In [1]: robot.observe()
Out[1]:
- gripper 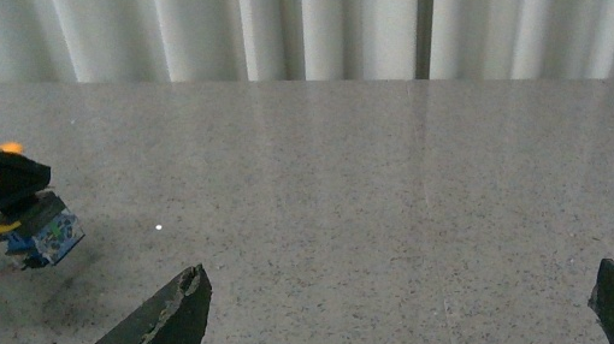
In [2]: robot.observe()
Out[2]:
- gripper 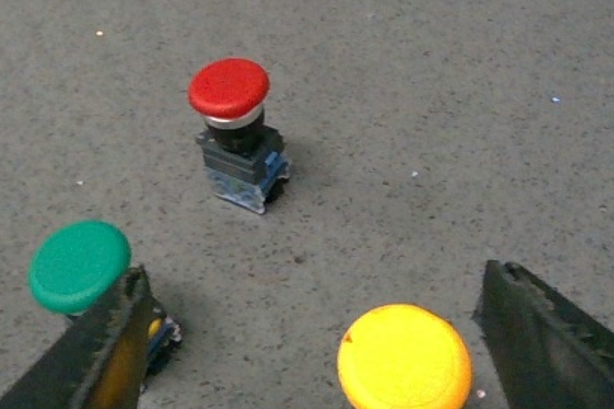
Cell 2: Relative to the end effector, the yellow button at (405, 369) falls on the right.
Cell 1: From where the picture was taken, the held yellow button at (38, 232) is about 30.7 cm away.
